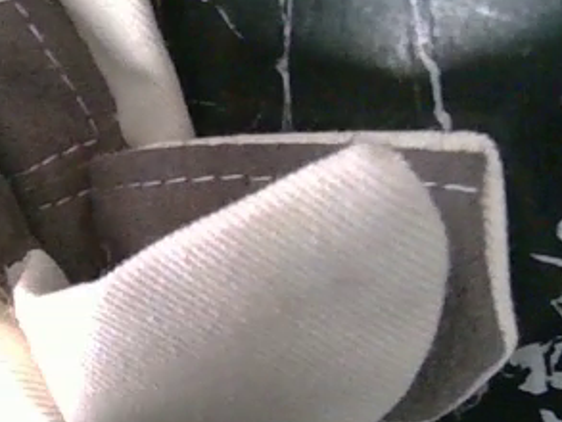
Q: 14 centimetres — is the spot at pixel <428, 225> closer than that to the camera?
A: Yes.
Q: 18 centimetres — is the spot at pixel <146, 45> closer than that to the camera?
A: Yes.
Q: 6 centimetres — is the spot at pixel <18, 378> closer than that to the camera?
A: No.
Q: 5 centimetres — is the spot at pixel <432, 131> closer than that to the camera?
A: No.
